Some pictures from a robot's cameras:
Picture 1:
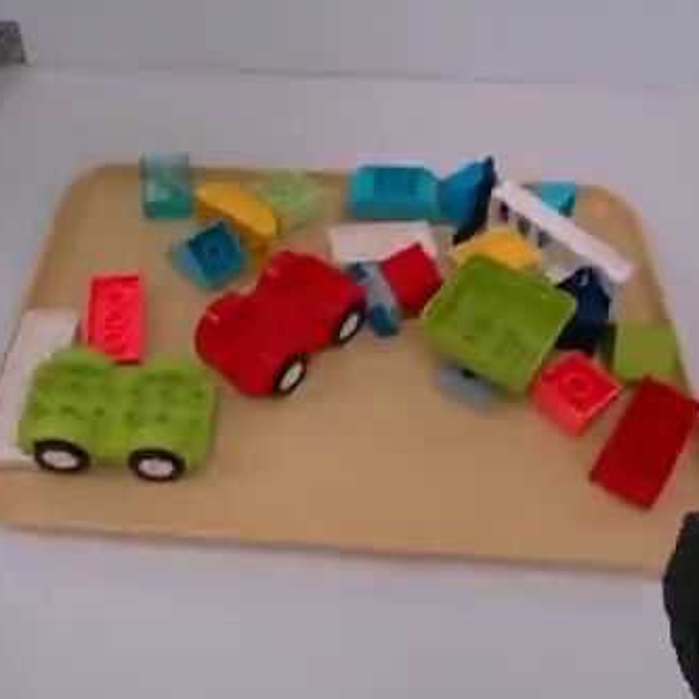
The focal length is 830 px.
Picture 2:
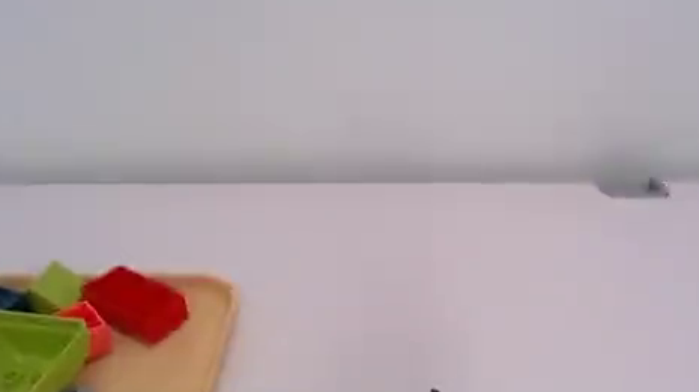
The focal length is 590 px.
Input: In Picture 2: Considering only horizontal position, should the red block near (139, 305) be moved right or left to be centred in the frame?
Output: right
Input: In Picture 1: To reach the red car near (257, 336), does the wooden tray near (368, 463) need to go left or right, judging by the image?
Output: left
